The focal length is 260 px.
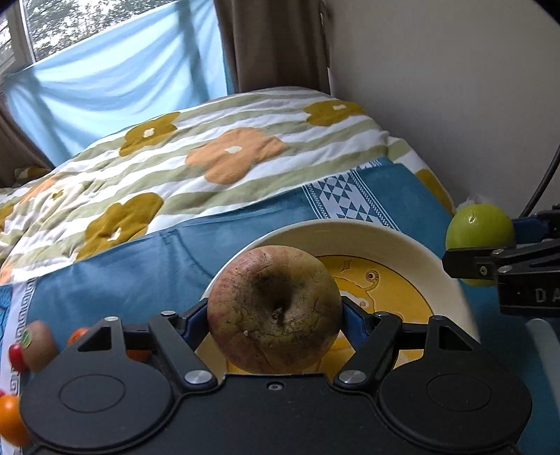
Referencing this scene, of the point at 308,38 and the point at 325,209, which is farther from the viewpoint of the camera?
the point at 308,38

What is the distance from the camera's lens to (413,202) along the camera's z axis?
259 mm

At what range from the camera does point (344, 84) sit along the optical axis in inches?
42.39

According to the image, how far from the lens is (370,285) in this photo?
20.4cm

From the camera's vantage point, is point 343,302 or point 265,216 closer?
point 343,302

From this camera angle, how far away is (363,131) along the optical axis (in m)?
0.684

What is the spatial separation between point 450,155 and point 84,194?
1.255 meters

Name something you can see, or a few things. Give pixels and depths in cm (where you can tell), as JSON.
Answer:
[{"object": "kiwi", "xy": [38, 344]}, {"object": "cream bowl", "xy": [402, 241], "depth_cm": 19.7}, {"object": "brownish-red apple", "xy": [275, 309], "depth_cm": 12.2}, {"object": "small red fruit", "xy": [15, 355]}]

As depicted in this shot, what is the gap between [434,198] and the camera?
259 millimetres

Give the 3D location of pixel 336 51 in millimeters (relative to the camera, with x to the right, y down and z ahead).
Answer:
(296, -931, 997)

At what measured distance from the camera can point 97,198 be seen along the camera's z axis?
0.705m

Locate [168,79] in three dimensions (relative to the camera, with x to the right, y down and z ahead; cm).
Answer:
(-58.3, -88.2, 112.9)

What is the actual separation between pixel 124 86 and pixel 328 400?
156.8 cm

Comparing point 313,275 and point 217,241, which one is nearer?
point 313,275

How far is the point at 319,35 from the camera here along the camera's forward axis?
0.974m

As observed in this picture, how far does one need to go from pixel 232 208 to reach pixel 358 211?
0.380 m

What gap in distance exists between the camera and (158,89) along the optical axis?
1142 mm

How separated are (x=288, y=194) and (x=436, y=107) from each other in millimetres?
727
